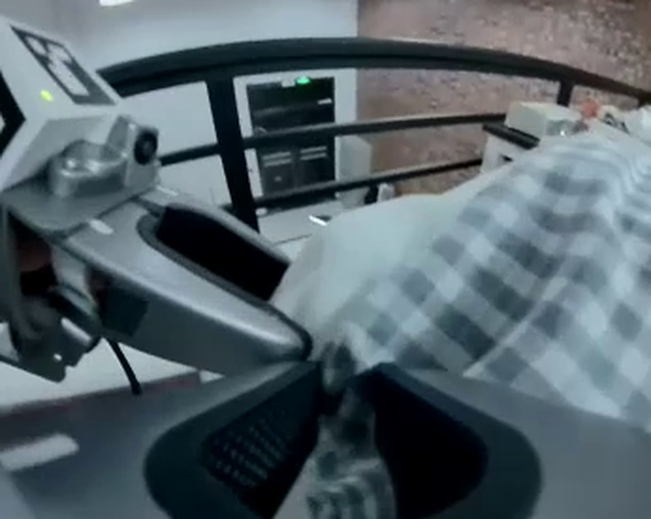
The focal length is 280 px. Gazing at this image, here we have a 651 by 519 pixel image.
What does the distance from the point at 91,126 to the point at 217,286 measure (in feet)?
0.33

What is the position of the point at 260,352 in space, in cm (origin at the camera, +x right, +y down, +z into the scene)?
(-2.5, 3.6, 10.8)

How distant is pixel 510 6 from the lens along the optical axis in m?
1.99

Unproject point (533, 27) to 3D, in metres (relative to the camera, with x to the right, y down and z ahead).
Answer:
(2.128, -2.357, 1.898)

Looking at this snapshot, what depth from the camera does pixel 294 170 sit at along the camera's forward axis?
6.45 meters

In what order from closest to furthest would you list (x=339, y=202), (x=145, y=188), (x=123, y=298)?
1. (x=123, y=298)
2. (x=145, y=188)
3. (x=339, y=202)

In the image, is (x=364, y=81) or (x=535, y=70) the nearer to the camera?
(x=535, y=70)

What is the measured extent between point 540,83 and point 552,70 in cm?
213.5

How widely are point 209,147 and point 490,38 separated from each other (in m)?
3.67

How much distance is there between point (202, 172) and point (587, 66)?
5781mm

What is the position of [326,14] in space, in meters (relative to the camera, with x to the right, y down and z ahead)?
(-0.062, -4.975, 4.557)

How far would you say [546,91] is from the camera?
6.854 ft

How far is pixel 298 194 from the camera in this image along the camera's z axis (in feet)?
2.77

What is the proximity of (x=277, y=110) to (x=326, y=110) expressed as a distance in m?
1.16

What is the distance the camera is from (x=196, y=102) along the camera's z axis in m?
4.72

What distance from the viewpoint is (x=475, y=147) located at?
3287 mm

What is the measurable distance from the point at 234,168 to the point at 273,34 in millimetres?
5694

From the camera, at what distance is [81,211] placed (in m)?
0.10

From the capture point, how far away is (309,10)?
14.432ft

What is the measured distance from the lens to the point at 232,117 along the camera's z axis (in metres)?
0.60

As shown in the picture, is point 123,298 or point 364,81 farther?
point 364,81

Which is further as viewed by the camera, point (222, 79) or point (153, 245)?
point (222, 79)

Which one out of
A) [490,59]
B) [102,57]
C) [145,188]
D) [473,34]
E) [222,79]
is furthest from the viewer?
[102,57]
